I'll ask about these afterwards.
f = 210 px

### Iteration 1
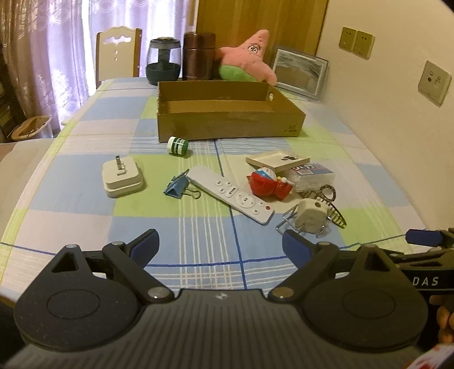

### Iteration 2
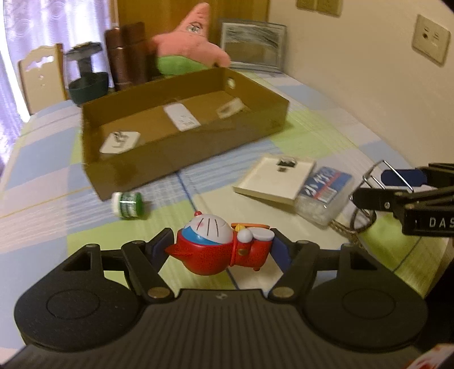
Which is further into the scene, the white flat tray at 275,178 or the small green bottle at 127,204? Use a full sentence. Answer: For the white flat tray at 275,178 versus the small green bottle at 127,204, the deeper object is the white flat tray.
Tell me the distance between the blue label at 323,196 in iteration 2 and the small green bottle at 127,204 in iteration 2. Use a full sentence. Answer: The distance from the blue label at 323,196 in iteration 2 to the small green bottle at 127,204 in iteration 2 is 0.224 m.
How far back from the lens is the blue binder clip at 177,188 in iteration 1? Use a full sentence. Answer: The range from the camera to the blue binder clip at 177,188 in iteration 1 is 0.316 m.
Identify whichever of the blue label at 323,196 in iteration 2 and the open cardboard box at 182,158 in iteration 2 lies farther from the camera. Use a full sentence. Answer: From the camera's viewpoint, the farther of the blue label at 323,196 in iteration 2 and the open cardboard box at 182,158 in iteration 2 is the open cardboard box.
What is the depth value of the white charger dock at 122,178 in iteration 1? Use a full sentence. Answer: Looking through the camera, the white charger dock at 122,178 in iteration 1 is about 0.295 m away.
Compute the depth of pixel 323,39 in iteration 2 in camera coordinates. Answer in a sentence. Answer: The distance from the camera to pixel 323,39 in iteration 2 comes out to 0.440 m.
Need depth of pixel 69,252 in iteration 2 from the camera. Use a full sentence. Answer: The photo places pixel 69,252 in iteration 2 at a depth of 0.199 m.
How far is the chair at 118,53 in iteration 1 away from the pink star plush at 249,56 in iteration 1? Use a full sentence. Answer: The actual distance between the chair at 118,53 in iteration 1 and the pink star plush at 249,56 in iteration 1 is close to 0.966 m.
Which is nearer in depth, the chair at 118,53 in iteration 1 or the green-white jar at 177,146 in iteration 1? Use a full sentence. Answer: From the camera's viewpoint, the closer of the chair at 118,53 in iteration 1 and the green-white jar at 177,146 in iteration 1 is the green-white jar.
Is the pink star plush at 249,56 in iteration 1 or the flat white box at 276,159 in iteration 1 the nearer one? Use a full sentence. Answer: Of the two, the pink star plush at 249,56 in iteration 1 and the flat white box at 276,159 in iteration 1, the one nearest the camera is the flat white box.
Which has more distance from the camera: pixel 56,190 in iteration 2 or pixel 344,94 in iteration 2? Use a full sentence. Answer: Of the pair pixel 344,94 in iteration 2 and pixel 56,190 in iteration 2, the one farther out is pixel 344,94 in iteration 2.
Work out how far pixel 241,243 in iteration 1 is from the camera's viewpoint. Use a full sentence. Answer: In camera coordinates, pixel 241,243 in iteration 1 has a depth of 0.272 m.
